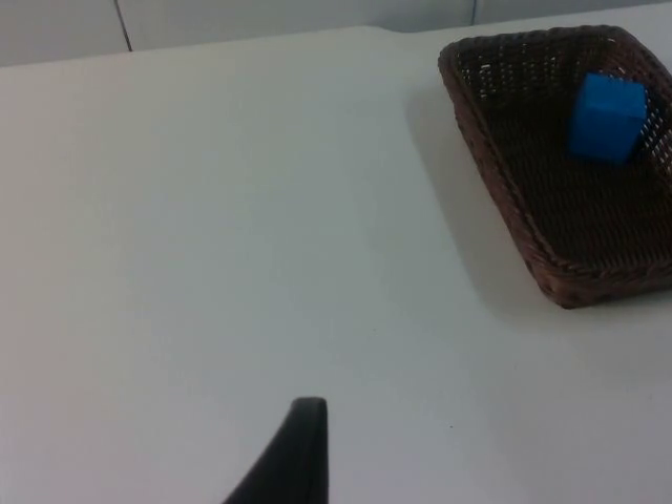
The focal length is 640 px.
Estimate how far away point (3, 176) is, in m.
0.59
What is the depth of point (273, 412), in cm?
43.2
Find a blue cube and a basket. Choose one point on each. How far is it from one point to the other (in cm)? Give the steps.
Blue cube: pixel (608, 117), depth ~ 53.1 cm
Basket: pixel (494, 169), depth ~ 48.6 cm
Difference in the image plane ~ 11.5 cm
Depth difference = 53.1 - 48.6 = 4.5 cm
Straight-line distance = sqrt(difference in the image plane**2 + depth difference**2) = sqrt(11.5**2 + 4.5**2) = 12.3 cm
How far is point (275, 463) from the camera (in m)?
0.12
